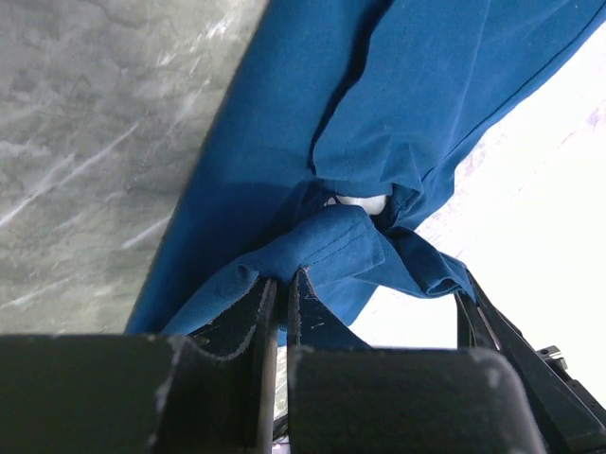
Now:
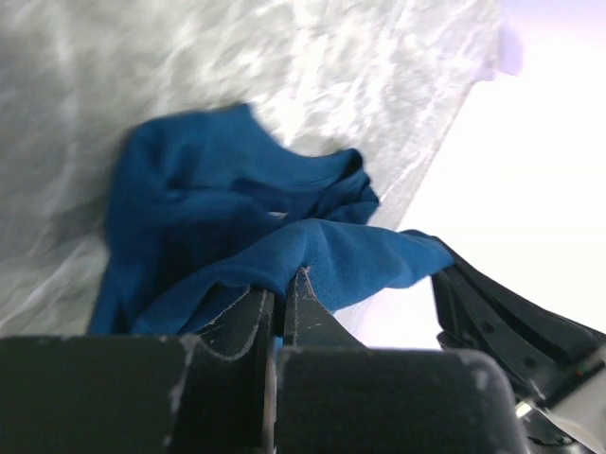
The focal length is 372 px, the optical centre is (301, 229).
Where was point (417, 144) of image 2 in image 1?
[506, 175]
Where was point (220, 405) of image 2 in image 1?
on the gripper
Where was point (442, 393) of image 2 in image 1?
on the gripper
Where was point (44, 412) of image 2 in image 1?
on the gripper
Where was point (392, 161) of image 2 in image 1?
[482, 183]
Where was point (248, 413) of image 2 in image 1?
on the gripper
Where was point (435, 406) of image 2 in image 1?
on the gripper
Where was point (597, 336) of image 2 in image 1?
out of view
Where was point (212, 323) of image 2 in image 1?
on the gripper
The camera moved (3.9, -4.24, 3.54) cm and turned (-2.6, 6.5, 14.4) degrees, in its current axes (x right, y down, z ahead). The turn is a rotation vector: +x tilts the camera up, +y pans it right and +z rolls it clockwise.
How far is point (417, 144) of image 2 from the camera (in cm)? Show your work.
Same point in image 1: (506, 175)
Lens distortion: small
Without the rotation = (506, 175) rotated by (2.6, -6.5, -14.4) degrees = (436, 119)
Shift in y = 119 − 144 = -25 px
Pixels from centre = 119 − 229 = -110 px
Depth = (focal length × move down − pixels from centre × move ahead) / shift = (372 × (-4.24) − (-110) × 3.54) / (-25) = (-1577.28 − (-389.4)) / (-25) = -1187.88 / (-25) = 47.5 cm
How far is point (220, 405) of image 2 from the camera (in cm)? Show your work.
Same point in image 1: it moves with the camera, so can't triangulate
Depth ≈ 4.9 cm
